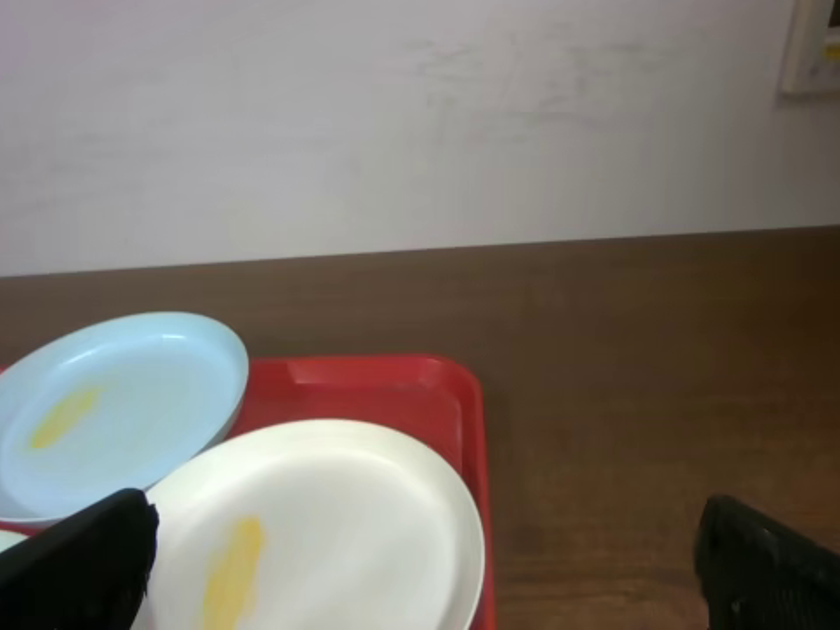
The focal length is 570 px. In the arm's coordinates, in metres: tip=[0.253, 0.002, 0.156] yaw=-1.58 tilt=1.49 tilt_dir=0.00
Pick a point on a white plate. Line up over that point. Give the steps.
White plate: pixel (340, 515)
Spot straight below the gripper: below the image
Gap right in the image: about -0.057 m
Gap up in the image: about 0.147 m
Image right, in the arm's axes = (cos(yaw), sin(yaw)) = (cos(-1.58), sin(-1.58)) = (-0.009, -1.000)
Image up, in the arm's axes = (-sin(yaw), cos(yaw)) = (1.000, -0.009)
Move = gap right * image right + gap up * image up = -0.057 * (-0.009, -1.000) + 0.147 * (1.000, -0.009) = (0.148, 0.056) m
Target = tip + move = (0.253, 0.002) + (0.148, 0.056) = (0.401, 0.058) m
Length of the move = sqrt(0.148^2 + 0.056^2) = 0.158 m
Lined up already (within 0.02 m)? 0.158 >= 0.02, so no
